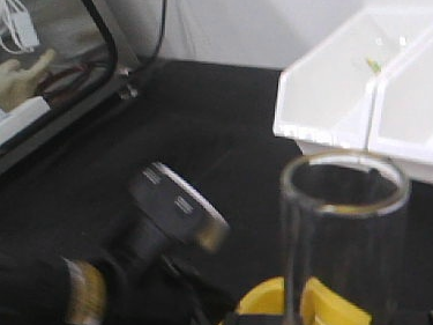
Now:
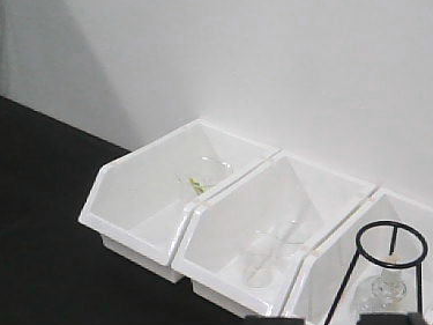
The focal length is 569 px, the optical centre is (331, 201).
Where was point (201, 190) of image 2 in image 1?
[380, 70]
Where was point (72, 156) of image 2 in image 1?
[259, 89]
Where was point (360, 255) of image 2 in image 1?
out of view
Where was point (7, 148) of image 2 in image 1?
[204, 98]
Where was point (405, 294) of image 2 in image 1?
out of view
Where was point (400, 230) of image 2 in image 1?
out of view
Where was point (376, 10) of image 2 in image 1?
out of view
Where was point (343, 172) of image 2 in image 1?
out of view
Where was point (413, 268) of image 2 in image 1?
out of view
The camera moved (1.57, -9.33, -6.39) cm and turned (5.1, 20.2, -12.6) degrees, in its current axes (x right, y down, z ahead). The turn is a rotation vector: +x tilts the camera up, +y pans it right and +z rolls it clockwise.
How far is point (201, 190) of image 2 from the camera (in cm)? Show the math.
Match in image 1: (380, 70)
Lens distortion: small
With the camera's turn undone = (380, 70) rotated by (-5.1, -20.2, 12.6) degrees = (201, 112)
Parallax in y = 112 - 190 = -78 px
Pixels from centre = 112 - 201 = -89 px
Depth = (focal length * move down - pixels from centre * move ahead) / parallax = (569 * (-9.33) - (-89) * (-6.39)) / (-78) = (-5308.77 - 568.71) / (-78) = -5877.48 / (-78) = 75.4 cm
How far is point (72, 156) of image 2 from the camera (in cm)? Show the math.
Match in image 1: (259, 89)
Lens distortion: small
With the camera's turn undone = (259, 89) rotated by (-5.1, -20.2, 12.6) degrees = (65, 94)
Parallax in y = 94 - 156 = -62 px
Pixels from centre = 94 - 201 = -107 px
Depth = (focal length * move down - pixels from centre * move ahead) / parallax = (569 * (-9.33) - (-107) * (-6.39)) / (-62) = (-5308.77 - 683.73) / (-62) = -5992.5 / (-62) = 96.7 cm
